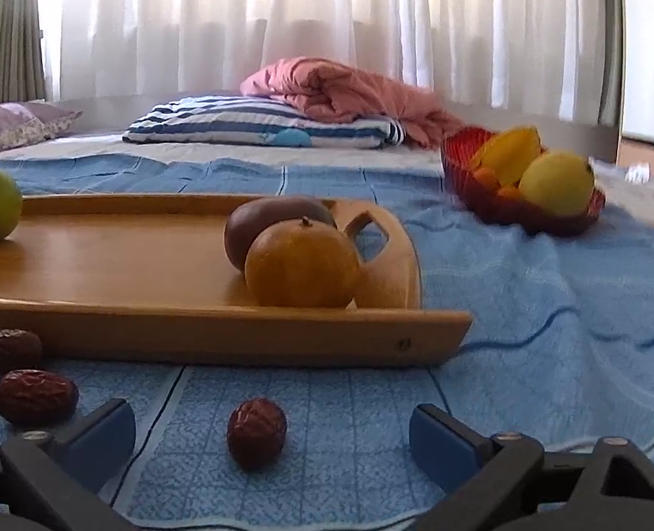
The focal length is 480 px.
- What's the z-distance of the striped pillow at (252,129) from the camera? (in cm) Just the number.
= 116.2
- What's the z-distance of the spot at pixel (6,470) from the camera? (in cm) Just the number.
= 6.9
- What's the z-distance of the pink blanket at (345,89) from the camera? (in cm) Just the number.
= 117.7
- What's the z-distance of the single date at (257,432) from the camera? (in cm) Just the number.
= 14.3
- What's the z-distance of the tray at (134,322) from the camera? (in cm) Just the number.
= 19.3
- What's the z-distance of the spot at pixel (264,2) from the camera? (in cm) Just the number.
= 156.8
